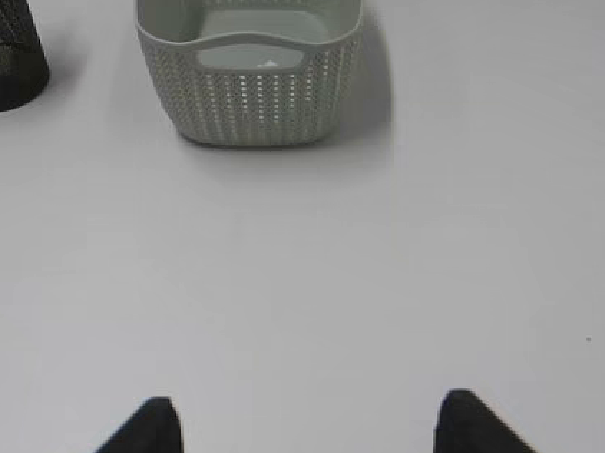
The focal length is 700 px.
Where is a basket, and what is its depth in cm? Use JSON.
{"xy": [251, 62], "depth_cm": 44.5}
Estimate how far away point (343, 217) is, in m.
0.450
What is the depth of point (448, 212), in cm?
45.2
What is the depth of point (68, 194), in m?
0.460
